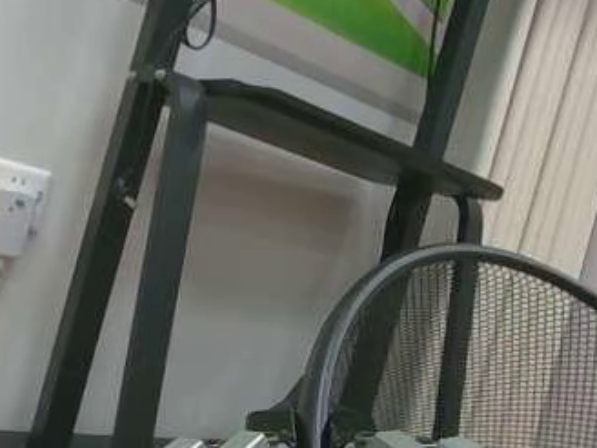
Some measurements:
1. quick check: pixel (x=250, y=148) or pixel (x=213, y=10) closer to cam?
Pixel (x=213, y=10)
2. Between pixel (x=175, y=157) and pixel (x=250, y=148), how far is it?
36.7 centimeters
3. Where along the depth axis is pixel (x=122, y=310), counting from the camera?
103.2 centimeters
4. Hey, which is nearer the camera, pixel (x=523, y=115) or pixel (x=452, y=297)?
Pixel (x=452, y=297)
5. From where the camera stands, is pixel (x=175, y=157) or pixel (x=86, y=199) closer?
Pixel (x=175, y=157)
